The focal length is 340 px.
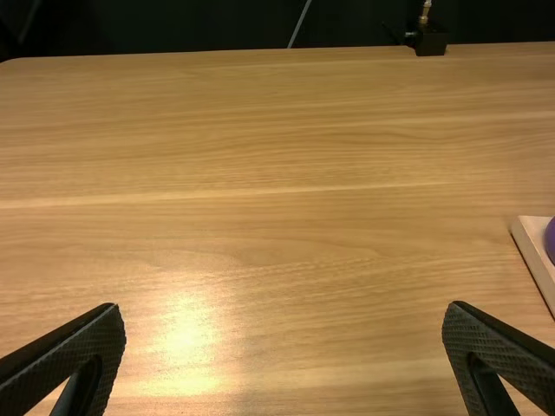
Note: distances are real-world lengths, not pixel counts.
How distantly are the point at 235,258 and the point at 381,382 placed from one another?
0.418 ft

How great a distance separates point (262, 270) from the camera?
0.813 feet

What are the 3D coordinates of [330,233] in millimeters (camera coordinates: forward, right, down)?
(272, 40, 22)

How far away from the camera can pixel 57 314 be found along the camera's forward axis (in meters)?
0.223

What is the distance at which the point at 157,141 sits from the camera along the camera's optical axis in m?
0.369

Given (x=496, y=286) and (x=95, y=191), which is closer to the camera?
(x=496, y=286)

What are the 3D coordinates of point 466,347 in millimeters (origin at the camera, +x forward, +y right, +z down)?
(72, 40, 30)

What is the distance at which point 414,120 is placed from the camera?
39.5 cm

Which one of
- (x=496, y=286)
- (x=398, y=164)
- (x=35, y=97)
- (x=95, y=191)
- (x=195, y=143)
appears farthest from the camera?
(x=35, y=97)

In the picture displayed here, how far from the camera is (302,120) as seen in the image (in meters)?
0.397

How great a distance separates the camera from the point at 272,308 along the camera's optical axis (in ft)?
0.740

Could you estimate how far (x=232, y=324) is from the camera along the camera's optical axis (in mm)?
218

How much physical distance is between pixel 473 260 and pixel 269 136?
230mm

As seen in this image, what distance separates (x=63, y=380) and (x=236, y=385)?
0.149 meters

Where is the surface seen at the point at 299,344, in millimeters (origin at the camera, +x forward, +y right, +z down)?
(208, 12, 85)

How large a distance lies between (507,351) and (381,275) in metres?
0.184

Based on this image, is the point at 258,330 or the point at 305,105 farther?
the point at 305,105

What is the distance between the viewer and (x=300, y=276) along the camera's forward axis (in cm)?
24.4

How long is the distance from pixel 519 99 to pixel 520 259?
285mm

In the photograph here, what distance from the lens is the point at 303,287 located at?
9.33 inches

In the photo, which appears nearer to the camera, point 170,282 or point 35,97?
point 170,282

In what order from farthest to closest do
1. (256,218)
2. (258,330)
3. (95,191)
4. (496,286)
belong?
(95,191), (256,218), (496,286), (258,330)

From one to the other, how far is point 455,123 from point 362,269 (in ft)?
0.814
